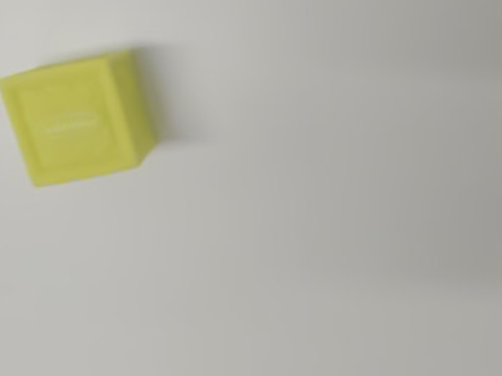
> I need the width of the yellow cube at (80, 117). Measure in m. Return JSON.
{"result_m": 0.076}
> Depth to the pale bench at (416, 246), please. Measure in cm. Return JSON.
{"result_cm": 43.3}
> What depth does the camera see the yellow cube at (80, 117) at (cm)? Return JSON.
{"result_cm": 35.4}
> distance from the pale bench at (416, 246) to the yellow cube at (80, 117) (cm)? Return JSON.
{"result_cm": 20.4}
